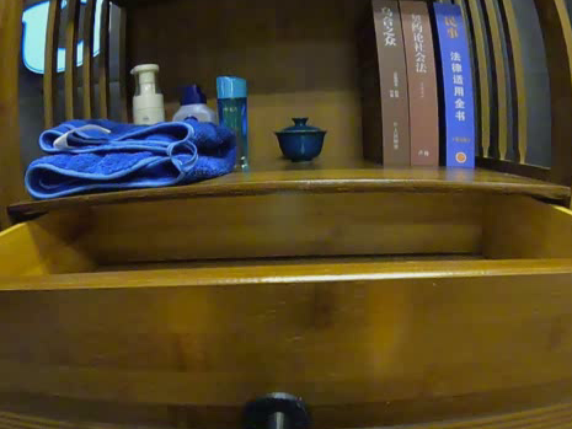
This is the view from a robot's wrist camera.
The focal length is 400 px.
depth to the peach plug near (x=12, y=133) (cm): No peach plug in view
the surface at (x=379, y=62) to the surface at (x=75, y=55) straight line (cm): 37.6
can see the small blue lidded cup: Yes
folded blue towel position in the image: (x=128, y=159)
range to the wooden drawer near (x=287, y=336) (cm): 13.3
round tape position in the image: No round tape visible
